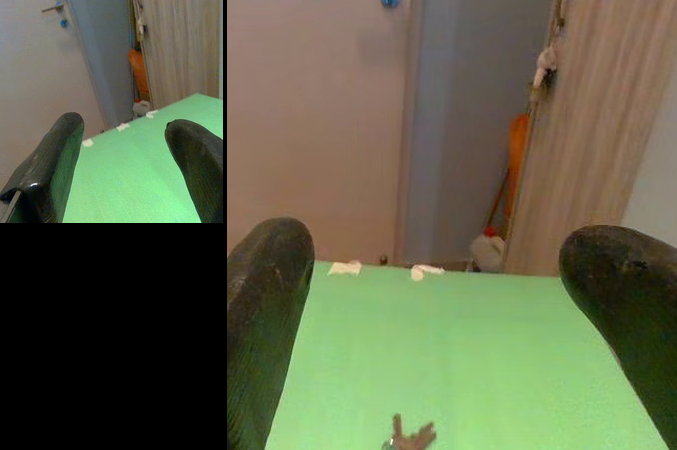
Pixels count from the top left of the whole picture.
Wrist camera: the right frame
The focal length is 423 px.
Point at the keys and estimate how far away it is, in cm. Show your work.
Pixel: (409, 444)
Edges: (390, 434), (427, 448)
Size in the image = sqrt((427 - 390)^2 + (448 - 434)^2) = 40 px
True size: about 3.2 cm
Depth = focal length * true size / size in the image = 423 * 3.2 / 40 = 33.8 cm
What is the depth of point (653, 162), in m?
0.447
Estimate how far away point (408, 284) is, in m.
0.570
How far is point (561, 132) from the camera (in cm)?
80.7
